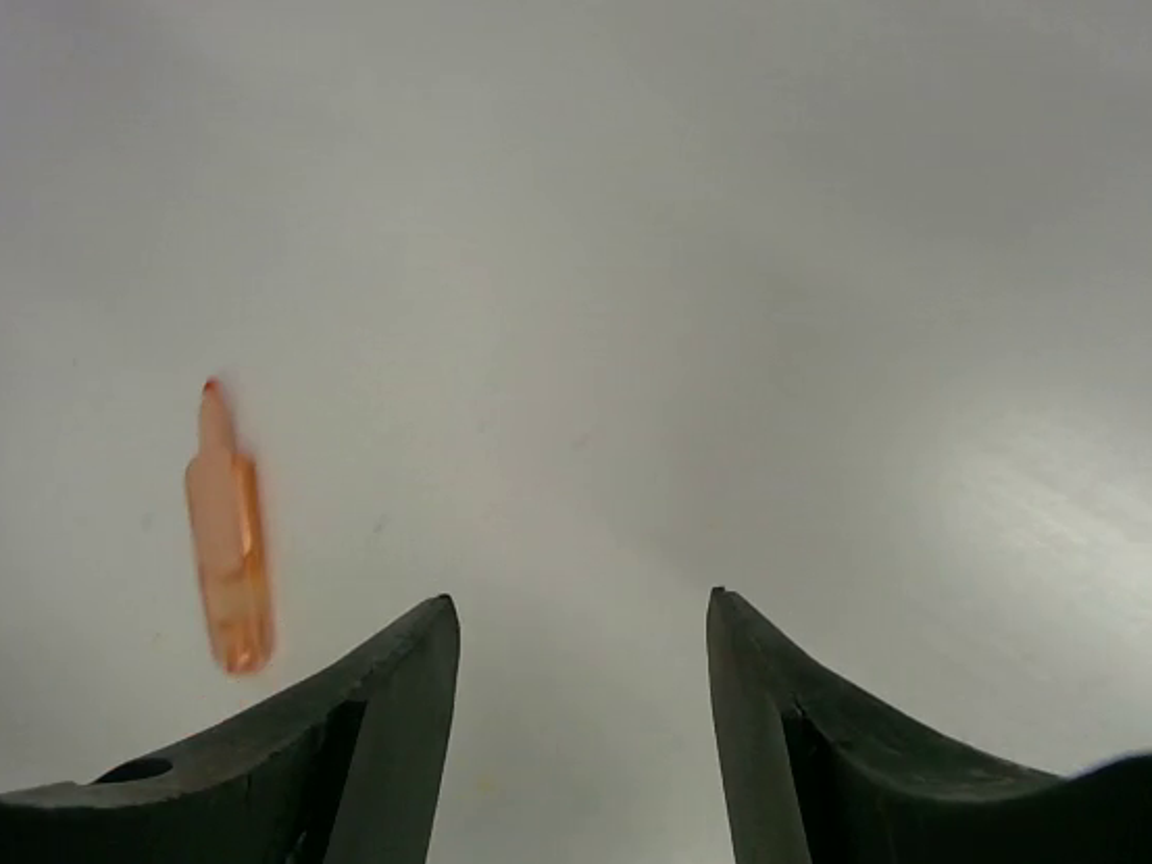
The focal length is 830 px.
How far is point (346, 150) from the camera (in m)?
0.318
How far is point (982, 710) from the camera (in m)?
0.239
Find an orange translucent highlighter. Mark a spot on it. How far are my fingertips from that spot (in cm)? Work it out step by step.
Where the fingertips would meet: pixel (581, 612), depth ≈ 14.9 cm
Orange translucent highlighter: pixel (223, 521), depth ≈ 30.4 cm
Forward = object depth − fingertip depth = 30.4 − 14.9 = 15.5 cm
Right of the fingertips ≈ -13.8 cm
Down from the fingertips ≈ -1.3 cm
Total distance = √(forward² + right² + down²) = √(15.5² + (-13.8)² + (-1.3)²) = 20.8 cm
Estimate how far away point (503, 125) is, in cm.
30.2
